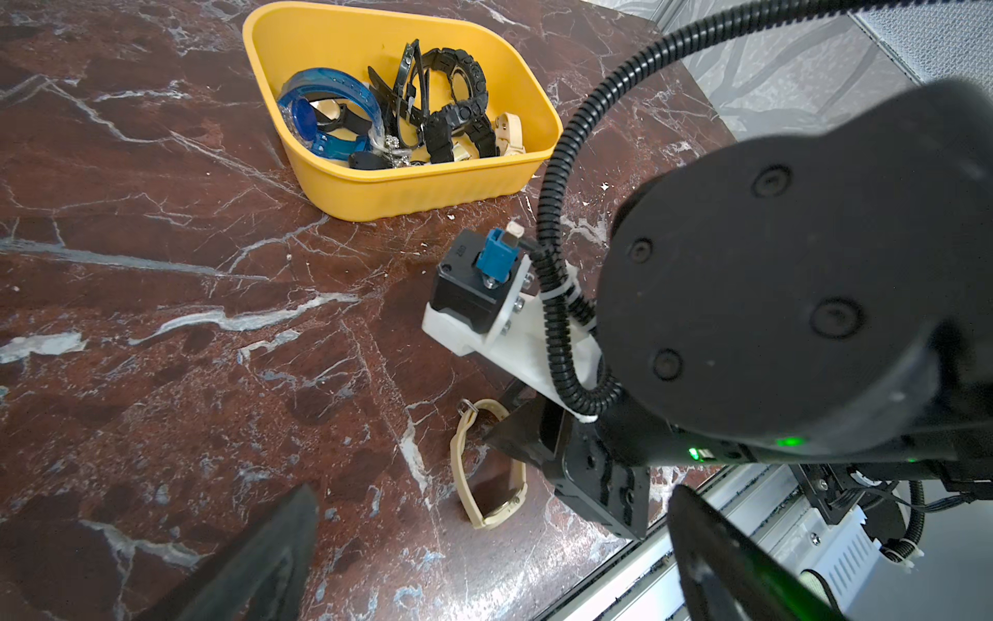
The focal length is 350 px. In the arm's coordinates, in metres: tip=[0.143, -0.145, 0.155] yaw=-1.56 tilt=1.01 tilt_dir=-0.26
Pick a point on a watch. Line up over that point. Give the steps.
Watch: pixel (456, 452)
Spot straight below the gripper: (402, 505)
Gap right in the image: about 0.031 m
Gap up in the image: about 0.030 m
Image right, in the arm's axes = (cos(yaw), sin(yaw)) = (cos(-1.56), sin(-1.56)) = (0.011, -1.000)
Image up, in the arm's axes = (-sin(yaw), cos(yaw)) = (1.000, 0.011)
Move = gap right * image right + gap up * image up = 0.031 * (0.011, -1.000) + 0.030 * (1.000, 0.011) = (0.030, -0.031) m
Target = tip + move = (0.143, -0.145) + (0.030, -0.031) = (0.173, -0.176) m
Length of the move = sqrt(0.030^2 + (-0.031)^2) = 0.043 m
Lined up before moving (within 0.02 m)? 0.043 >= 0.02, so no
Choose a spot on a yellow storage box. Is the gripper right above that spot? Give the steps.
Yellow storage box: pixel (407, 194)
Spot straight below the gripper: (402, 505)
Gap right in the image: about -0.026 m
Gap up in the image: about 0.200 m
Image right, in the arm's axes = (cos(yaw), sin(yaw)) = (cos(-1.56), sin(-1.56)) = (0.011, -1.000)
Image up, in the arm's axes = (-sin(yaw), cos(yaw)) = (1.000, 0.011)
Move = gap right * image right + gap up * image up = -0.026 * (0.011, -1.000) + 0.200 * (1.000, 0.011) = (0.200, 0.028) m
Target = tip + move = (0.143, -0.145) + (0.200, 0.028) = (0.343, -0.117) m
Length of the move = sqrt(0.200^2 + 0.028^2) = 0.202 m
Lined up (within 0.02 m)? 0.202 >= 0.02, so no
